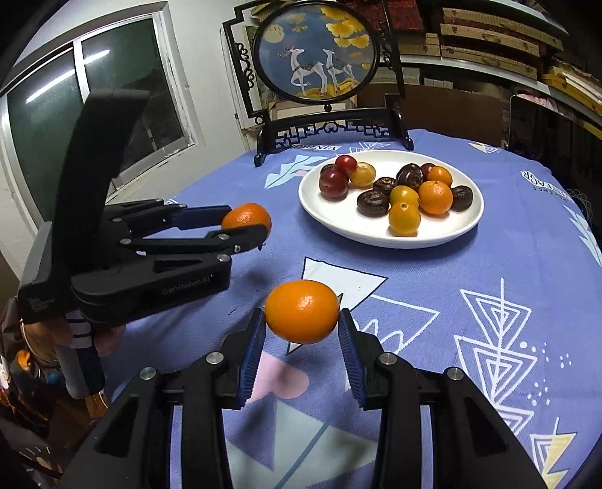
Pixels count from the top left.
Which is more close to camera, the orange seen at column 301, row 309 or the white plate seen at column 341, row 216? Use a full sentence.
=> Of the orange seen at column 301, row 309 and the white plate seen at column 341, row 216, nearest the camera position is the orange.
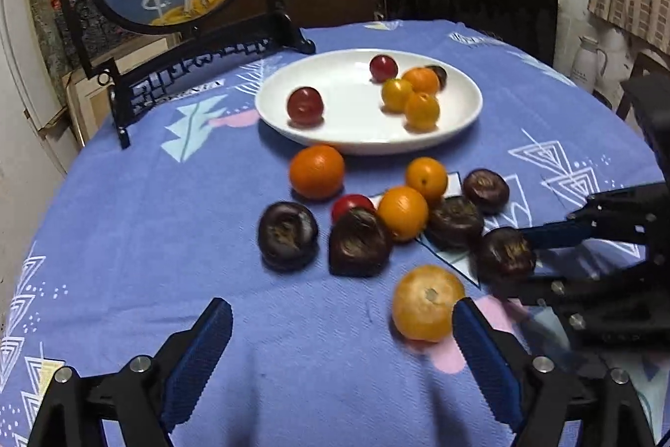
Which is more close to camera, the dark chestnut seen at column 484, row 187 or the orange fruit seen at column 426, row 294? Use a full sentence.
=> Of the dark chestnut seen at column 484, row 187 and the orange fruit seen at column 426, row 294, nearest the camera position is the orange fruit.
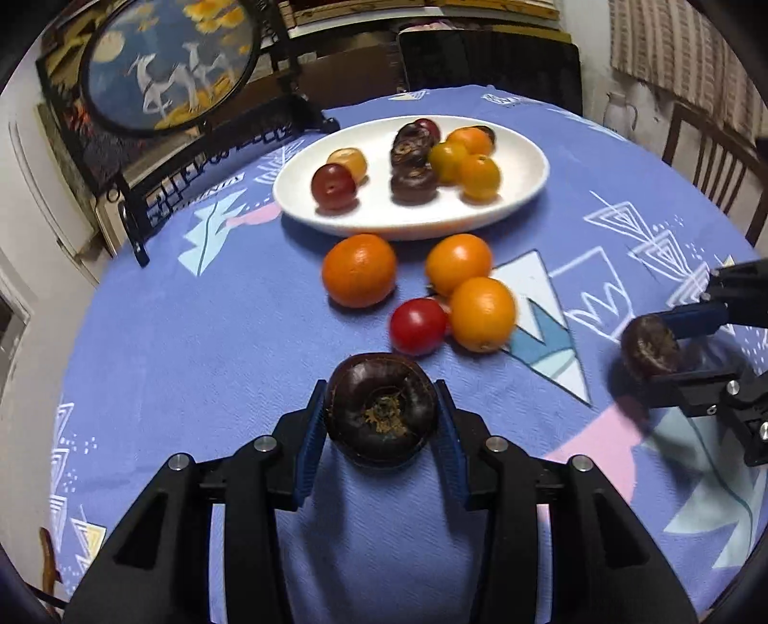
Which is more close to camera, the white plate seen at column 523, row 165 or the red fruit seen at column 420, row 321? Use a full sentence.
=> Of the white plate seen at column 523, row 165 and the red fruit seen at column 420, row 321, nearest the camera position is the red fruit.
